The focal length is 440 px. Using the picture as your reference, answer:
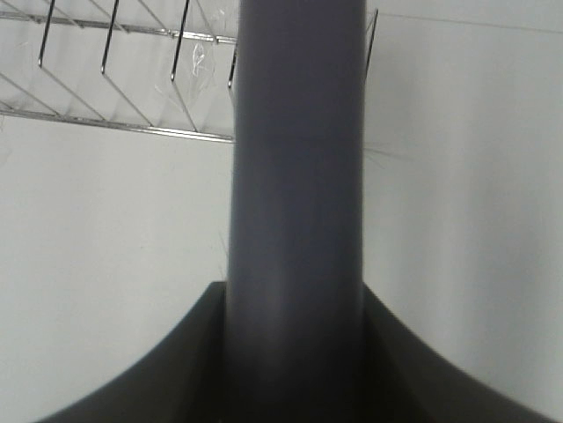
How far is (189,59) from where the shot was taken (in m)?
0.37

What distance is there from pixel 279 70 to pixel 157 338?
293 millimetres

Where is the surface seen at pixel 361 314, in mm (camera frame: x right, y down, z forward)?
(17, 25, 95)

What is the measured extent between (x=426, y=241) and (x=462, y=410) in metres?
0.30

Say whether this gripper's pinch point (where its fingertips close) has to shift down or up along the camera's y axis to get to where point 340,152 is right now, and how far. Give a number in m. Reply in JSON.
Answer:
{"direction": "up", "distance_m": 0.042}

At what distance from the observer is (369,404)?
0.07m

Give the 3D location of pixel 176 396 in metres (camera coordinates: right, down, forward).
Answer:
(-0.016, 0.030, 0.066)

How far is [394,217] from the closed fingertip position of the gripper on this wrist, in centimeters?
25.2

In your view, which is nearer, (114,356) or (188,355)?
(188,355)

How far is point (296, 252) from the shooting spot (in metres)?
0.10

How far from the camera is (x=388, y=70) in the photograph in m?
0.37

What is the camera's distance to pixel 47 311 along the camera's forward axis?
346 mm

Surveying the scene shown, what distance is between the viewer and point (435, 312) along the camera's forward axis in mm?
346

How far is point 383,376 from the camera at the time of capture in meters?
0.08

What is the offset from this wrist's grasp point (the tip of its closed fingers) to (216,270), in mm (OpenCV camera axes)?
(-52, 27, 230)

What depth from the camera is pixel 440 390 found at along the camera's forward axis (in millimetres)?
68

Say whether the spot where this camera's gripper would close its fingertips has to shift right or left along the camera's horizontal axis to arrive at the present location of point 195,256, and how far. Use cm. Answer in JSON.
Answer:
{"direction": "left", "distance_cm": 6.9}

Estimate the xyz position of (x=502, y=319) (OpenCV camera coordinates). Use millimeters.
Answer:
(172, 96, 345)

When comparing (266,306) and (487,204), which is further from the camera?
(487,204)

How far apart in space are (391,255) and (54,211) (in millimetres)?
272

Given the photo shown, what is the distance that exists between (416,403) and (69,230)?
13.61 inches

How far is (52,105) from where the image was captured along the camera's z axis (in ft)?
1.20

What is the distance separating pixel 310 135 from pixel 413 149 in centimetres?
28.0

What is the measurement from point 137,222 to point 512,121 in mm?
316
